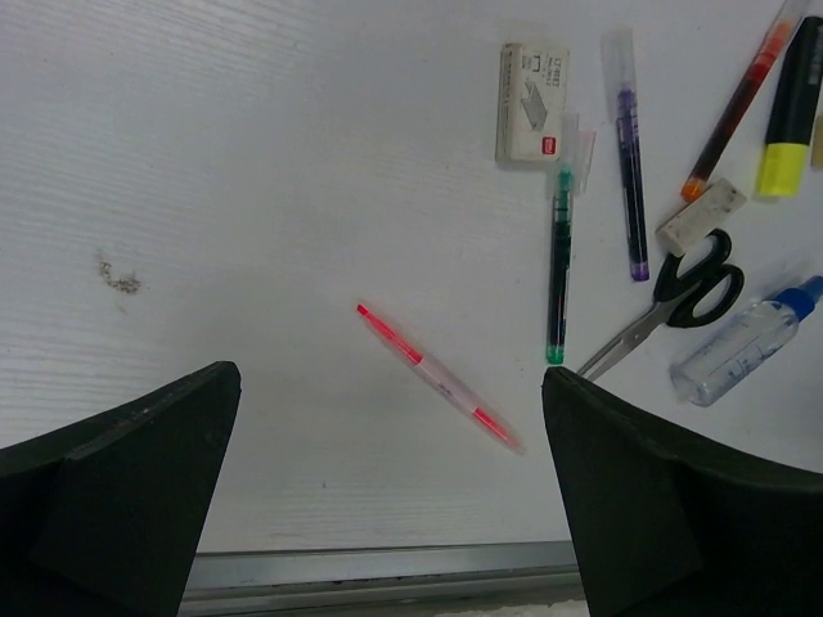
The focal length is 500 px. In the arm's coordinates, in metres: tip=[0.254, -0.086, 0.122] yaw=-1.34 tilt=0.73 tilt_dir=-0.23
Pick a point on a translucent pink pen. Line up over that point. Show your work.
Translucent pink pen: pixel (425, 365)
Spot straight below the gripper: (315, 301)
Error right in the picture ≈ 0.059 m
Error up in the picture ≈ -0.041 m
Picture right, in the arm's axes = (cos(yaw), sin(yaw)) = (cos(-1.34), sin(-1.34)) = (0.229, -0.973)
Picture up, in the arm's axes = (-sin(yaw), cos(yaw)) = (0.973, 0.229)
Move = error right × picture right + error up × picture up = 0.059 × (0.229, -0.973) + (-0.041) × (0.973, 0.229) = (-0.026, -0.067) m
Target = tip + move = (0.254, -0.086) + (-0.026, -0.067) = (0.228, -0.153) m
Distance to move = √((-0.026)² + (-0.067)²) = 0.072 m
Lined up already (within 0.02 m)? 0.072 ≥ 0.02, so no
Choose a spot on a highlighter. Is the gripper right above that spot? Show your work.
Highlighter: pixel (792, 109)
Spot straight below the gripper: (315, 301)
Error right in the picture ≈ 0.293 m
Error up in the picture ≈ 0.102 m
Picture right, in the arm's axes = (cos(yaw), sin(yaw)) = (cos(-1.34), sin(-1.34)) = (0.229, -0.973)
Picture up, in the arm's axes = (-sin(yaw), cos(yaw)) = (0.973, 0.229)
Move = error right × picture right + error up × picture up = 0.293 × (0.229, -0.973) + 0.102 × (0.973, 0.229) = (0.166, -0.262) m
Target = tip + move = (0.254, -0.086) + (0.166, -0.262) = (0.420, -0.348) m
Distance to move = √(0.166² + (-0.262)²) = 0.310 m
Lined up (within 0.02 m)? 0.310 ≥ 0.02, so no
